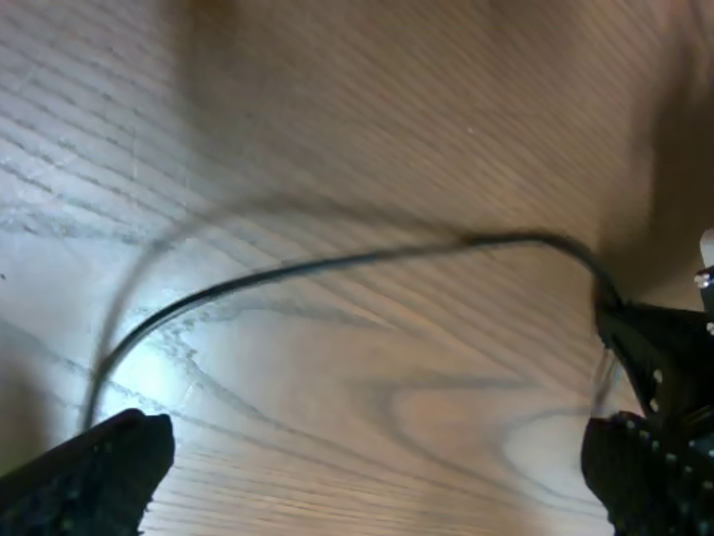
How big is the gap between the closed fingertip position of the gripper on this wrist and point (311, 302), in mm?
129

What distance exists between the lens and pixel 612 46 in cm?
20.8

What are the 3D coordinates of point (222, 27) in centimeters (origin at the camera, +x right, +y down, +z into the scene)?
(-4.5, -8.1, 16.4)

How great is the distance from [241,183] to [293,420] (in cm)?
12.6

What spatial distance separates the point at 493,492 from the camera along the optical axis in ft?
1.080

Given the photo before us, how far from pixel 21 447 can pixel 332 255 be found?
156 millimetres

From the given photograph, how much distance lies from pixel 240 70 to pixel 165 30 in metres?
0.026

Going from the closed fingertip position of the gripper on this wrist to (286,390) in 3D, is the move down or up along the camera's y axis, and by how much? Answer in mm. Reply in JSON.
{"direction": "down", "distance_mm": 26}

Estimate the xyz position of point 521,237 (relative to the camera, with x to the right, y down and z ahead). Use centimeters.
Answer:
(8.2, -1.5, 23.9)

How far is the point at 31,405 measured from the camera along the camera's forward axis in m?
0.204

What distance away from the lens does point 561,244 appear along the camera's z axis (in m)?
0.249

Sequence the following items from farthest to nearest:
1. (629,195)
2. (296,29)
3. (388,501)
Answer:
(388,501), (629,195), (296,29)

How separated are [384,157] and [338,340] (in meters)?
0.090

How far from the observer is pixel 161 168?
0.178 meters

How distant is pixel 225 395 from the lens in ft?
0.753

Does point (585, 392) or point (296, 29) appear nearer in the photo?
point (296, 29)

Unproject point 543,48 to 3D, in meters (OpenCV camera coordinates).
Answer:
(0.079, -0.092, 0.199)

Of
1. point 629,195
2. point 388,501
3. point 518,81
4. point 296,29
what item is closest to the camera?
point 296,29

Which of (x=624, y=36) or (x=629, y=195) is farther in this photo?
(x=629, y=195)

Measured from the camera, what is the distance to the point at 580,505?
0.373 m

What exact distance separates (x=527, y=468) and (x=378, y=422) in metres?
0.135

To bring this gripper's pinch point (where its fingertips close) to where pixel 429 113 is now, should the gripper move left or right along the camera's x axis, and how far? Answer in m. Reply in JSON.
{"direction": "right", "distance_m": 0.026}

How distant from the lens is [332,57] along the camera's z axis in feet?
0.583

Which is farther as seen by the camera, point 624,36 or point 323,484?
point 323,484

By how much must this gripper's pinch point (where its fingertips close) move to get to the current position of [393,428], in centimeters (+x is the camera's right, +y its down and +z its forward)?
(1.7, 5.6, 17.7)

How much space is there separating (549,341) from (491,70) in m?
0.160

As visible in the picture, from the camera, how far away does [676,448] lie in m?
0.074
